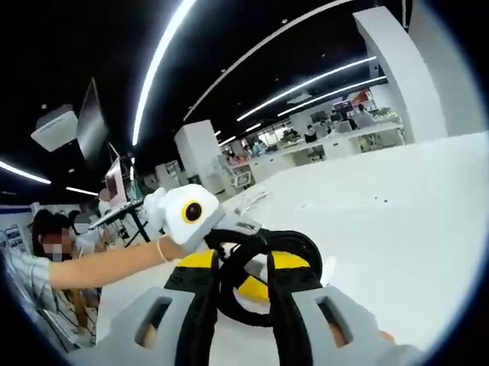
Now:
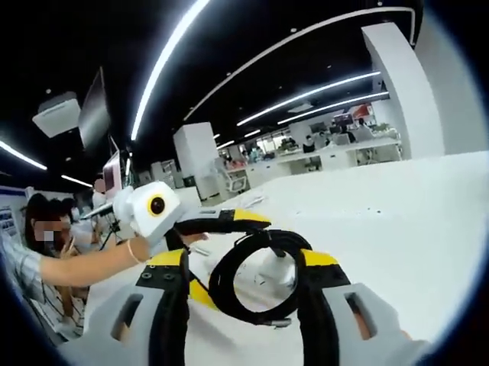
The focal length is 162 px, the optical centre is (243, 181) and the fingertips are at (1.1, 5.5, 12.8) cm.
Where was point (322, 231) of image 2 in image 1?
[328, 225]
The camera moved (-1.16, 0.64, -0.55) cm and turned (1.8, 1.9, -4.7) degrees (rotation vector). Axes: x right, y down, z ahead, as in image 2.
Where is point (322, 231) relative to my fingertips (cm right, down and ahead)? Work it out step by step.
Match in image 1: (328, 225)
Lens distortion: too large to triangulate
Depth ~ 29.7 cm
Right of the camera ~ 16.5 cm
Down from the camera ~ 10.6 cm
Offset = (right, down, depth) - fingertips = (16.5, 10.6, 29.7) - (1.1, 5.5, 12.8) = (15.4, 5.1, 16.9) cm
Between the fingers? no
